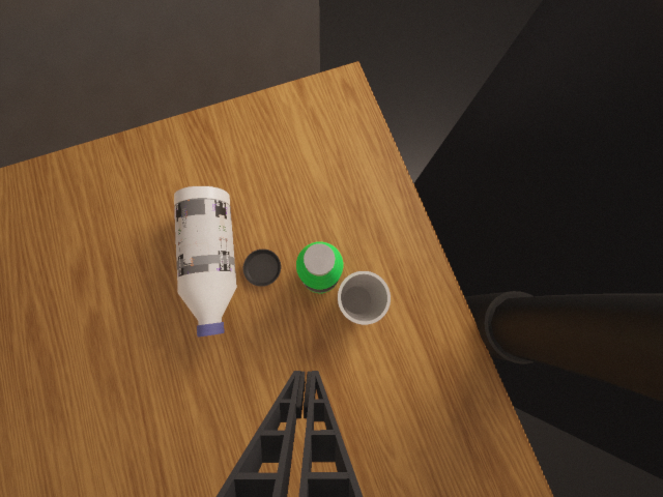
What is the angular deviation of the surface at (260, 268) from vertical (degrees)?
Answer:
90°.
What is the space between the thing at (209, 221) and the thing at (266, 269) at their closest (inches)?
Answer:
0.5 in.
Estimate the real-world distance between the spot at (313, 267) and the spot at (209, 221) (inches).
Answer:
6.0 in.
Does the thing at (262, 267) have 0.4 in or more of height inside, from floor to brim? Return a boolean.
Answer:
False
